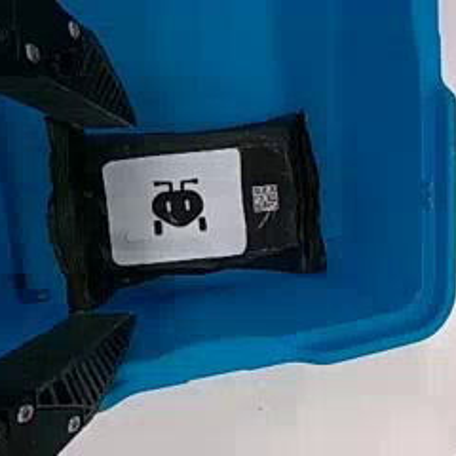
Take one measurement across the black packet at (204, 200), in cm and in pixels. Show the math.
Real span ≈ 13.5 cm
Endpoints: (47, 216), (318, 190)
Span in pixels = sqrt((318 - 47)^2 + (216 - 190)^2) = 272 px
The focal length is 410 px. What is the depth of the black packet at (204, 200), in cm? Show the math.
Distance = focal length * real span / span in pixels = 410 * 13.5 / 272 = 20.3 cm
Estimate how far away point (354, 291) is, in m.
0.230
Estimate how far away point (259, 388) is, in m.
0.253
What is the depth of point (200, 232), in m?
0.207
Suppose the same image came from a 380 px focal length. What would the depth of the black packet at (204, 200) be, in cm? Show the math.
Distance = focal length * real span / span in pixels = 380 * 13.5 / 272 = 18.9 cm
